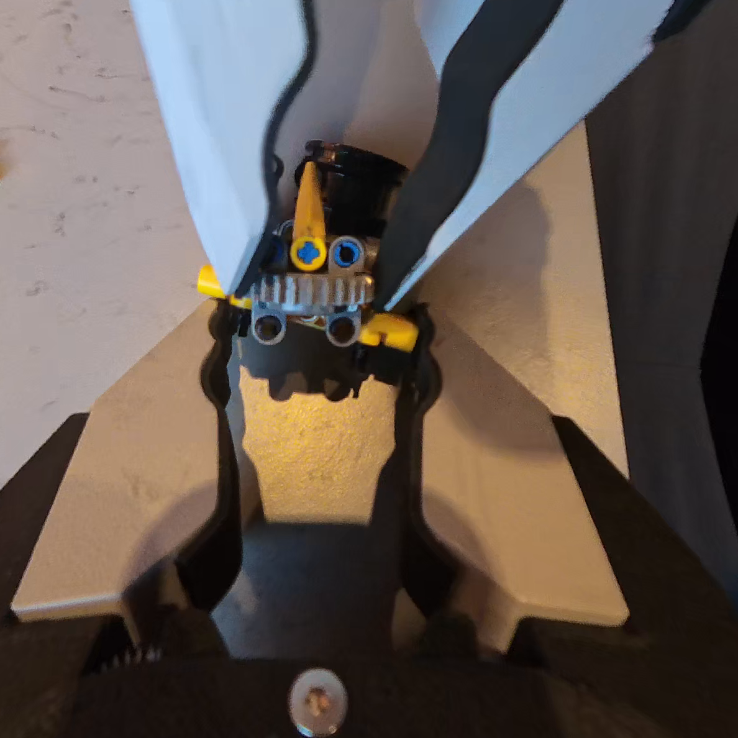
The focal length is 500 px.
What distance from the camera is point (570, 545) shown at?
7.3 cm

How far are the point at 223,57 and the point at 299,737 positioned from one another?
0.255 feet

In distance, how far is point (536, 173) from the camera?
174 millimetres

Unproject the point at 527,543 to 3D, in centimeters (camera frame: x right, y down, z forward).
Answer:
(2.1, 2.4, 7.3)

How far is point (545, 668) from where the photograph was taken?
60 millimetres

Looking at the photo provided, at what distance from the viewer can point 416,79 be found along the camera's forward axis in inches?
6.93

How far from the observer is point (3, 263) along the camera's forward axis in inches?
5.64

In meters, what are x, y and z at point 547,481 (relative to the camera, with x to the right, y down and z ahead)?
(0.027, 0.017, 0.083)

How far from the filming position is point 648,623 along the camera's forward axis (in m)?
0.065

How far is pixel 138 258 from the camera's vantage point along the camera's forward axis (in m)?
0.150

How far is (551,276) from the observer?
16.7cm

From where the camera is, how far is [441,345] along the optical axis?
113mm

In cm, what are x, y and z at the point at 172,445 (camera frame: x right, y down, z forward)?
(-3.4, 1.3, 8.3)
